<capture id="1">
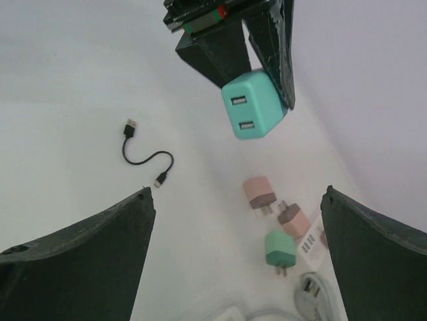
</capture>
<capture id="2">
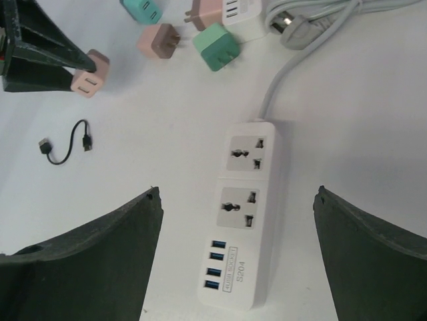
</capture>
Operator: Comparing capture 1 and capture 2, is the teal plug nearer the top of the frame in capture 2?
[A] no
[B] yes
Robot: [B]
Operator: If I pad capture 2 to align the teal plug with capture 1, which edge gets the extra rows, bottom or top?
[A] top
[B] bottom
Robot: [A]
